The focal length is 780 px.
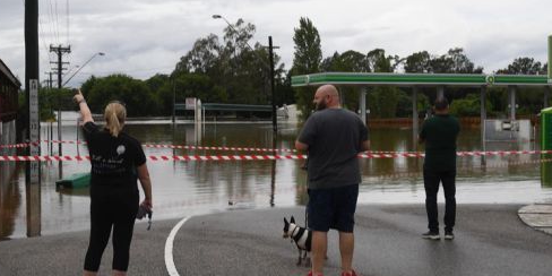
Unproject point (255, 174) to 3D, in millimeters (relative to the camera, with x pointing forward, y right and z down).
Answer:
(20142, -544, 955)

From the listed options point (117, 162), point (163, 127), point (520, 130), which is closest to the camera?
point (117, 162)

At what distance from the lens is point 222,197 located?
50.0ft

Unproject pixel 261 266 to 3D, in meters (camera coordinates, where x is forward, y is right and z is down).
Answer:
(7.70, -0.14, 1.28)

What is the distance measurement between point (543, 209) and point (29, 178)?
10370 millimetres

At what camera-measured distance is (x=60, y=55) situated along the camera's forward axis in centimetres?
7093

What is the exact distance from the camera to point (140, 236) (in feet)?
31.6

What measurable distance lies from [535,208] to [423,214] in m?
1.82

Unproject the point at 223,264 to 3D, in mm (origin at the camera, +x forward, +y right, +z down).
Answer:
(7789, -529, 1269)

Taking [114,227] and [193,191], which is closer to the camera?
[114,227]

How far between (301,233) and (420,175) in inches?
497

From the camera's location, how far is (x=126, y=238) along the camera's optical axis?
20.4 feet

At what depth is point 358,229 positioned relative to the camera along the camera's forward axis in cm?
1033

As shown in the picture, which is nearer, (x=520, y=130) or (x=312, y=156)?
(x=312, y=156)

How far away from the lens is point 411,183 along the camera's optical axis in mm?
17615

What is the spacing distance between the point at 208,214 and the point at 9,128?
71.6 ft

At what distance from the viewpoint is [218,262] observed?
7.85 meters

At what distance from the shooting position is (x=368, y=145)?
6.95 meters

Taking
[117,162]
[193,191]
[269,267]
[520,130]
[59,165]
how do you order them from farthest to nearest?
[520,130], [59,165], [193,191], [269,267], [117,162]

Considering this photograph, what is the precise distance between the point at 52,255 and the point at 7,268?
2.51 ft

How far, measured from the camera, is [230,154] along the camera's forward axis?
2975 centimetres

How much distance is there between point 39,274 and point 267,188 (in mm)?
9698
